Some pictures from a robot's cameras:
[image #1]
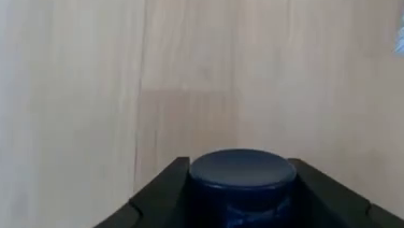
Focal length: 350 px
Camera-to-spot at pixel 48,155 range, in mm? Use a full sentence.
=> The picture puts the spot at pixel 48,155 at a depth of 169 millimetres.
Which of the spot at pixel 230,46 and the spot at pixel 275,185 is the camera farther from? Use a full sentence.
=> For the spot at pixel 230,46 versus the spot at pixel 275,185, the deeper object is the spot at pixel 230,46.
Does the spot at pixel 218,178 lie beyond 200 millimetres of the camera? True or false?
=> false
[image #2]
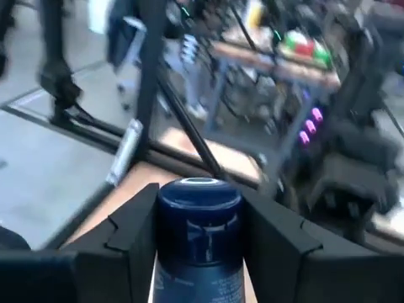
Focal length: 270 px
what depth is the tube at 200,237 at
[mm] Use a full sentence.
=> Seen from the camera, the tube at 200,237 lies at a depth of 83 millimetres.
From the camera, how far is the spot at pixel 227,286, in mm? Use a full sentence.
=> The picture puts the spot at pixel 227,286 at a depth of 88 millimetres.
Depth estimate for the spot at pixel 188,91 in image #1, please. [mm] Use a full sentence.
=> The estimated depth of the spot at pixel 188,91 in image #1 from the camera is 161 millimetres.
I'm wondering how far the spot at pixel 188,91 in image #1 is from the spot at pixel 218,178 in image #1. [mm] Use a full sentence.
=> A straight line from the spot at pixel 218,178 in image #1 to the spot at pixel 188,91 in image #1 would be 81 millimetres long.
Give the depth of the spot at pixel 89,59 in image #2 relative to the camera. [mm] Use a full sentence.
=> From the lens, the spot at pixel 89,59 in image #2 is about 3274 millimetres away.
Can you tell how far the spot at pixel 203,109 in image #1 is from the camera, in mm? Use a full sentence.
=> The estimated depth of the spot at pixel 203,109 in image #1 from the camera is 159 millimetres.
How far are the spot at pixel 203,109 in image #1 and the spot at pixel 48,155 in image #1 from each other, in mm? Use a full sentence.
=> The actual distance between the spot at pixel 203,109 in image #1 and the spot at pixel 48,155 in image #1 is close to 78 millimetres.
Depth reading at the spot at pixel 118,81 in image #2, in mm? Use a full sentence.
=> The spot at pixel 118,81 in image #2 is at a depth of 2932 millimetres.
